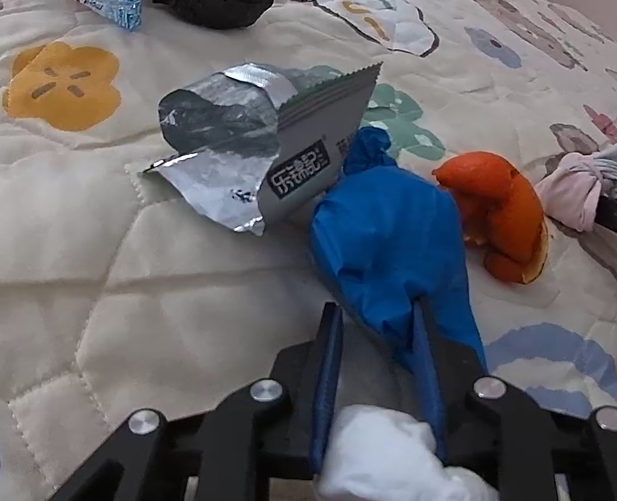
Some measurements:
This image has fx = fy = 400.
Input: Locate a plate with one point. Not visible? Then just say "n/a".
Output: n/a
Input: Give a pixel on a torn silver snack wrapper, and its distance along the optical axis in metres. Not visible? Then just say "n/a".
Output: (257, 150), 0.12m
Input: From where this photo was taken, how far away is the orange peel? No need to be exact. Answer in a sentence. Not visible? Then just say "n/a".
Output: From the look of it, the orange peel is 0.16m from the camera.
Input: Where along the depth axis is pixel (574, 99), counting from the camera? No need to be exact. Answer in a sentence.
Output: In camera coordinates, pixel (574, 99) has a depth of 0.38m.
Input: depth from camera for pixel (416, 27)
No need to be exact. Answer in a sentence.
Output: Seen from the camera, pixel (416, 27) lies at a depth of 0.32m.
Input: From this vantage point, how far off is the crumpled blue plastic bag near (387, 228)? No need to be exact. Answer in a sentence. Not visible? Then just say "n/a".
Output: The crumpled blue plastic bag near (387, 228) appears at a camera distance of 0.11m.
